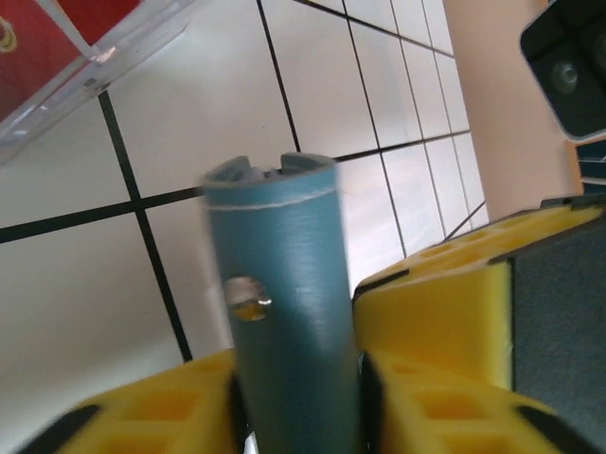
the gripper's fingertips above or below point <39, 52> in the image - below
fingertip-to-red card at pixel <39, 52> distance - 3.8 inches
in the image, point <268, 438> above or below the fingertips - below
